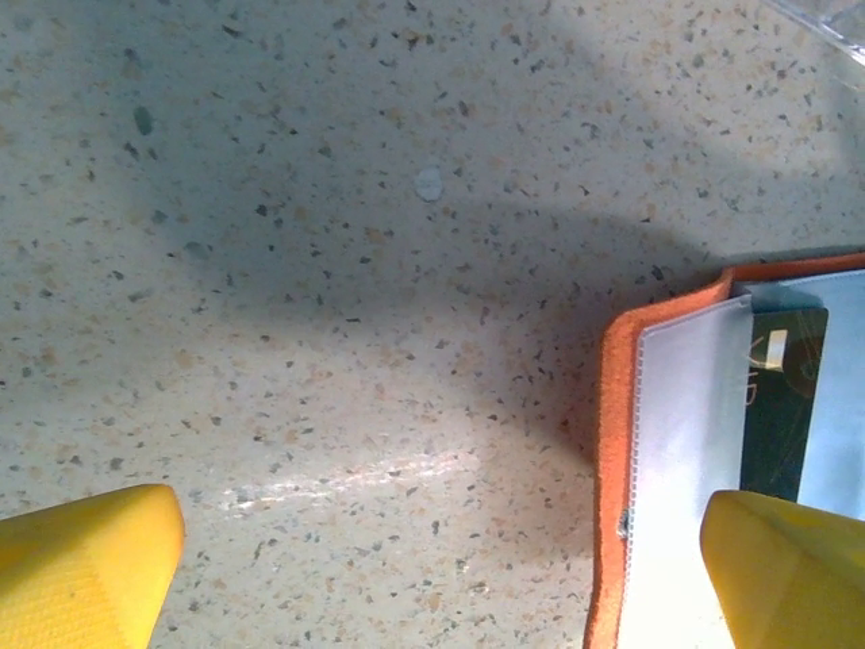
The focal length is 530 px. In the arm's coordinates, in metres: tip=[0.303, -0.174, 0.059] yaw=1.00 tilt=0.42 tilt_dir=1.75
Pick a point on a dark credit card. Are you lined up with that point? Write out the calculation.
Dark credit card: at (788, 337)
Going straight down, the gripper lands at: (383, 420)
Error right in the image ≈ 0.117 m
Error up in the image ≈ 0.018 m
Image right, in the arm's axes = (cos(yaw), sin(yaw)) = (cos(1.00), sin(1.00)) = (0.540, 0.841)
Image up, in the arm's axes = (-sin(yaw), cos(yaw)) = (-0.841, 0.540)
Move = error right · image right + error up · image up = 0.117 · (0.540, 0.841) + 0.018 · (-0.841, 0.540) = (0.048, 0.108) m
New position = tip + move = (0.303, -0.174) + (0.048, 0.108) = (0.351, -0.066) m
Length of the move = √(0.048² + 0.108²) = 0.118 m
Lined up (within 0.02 m)? 0.118 ≥ 0.02, so no
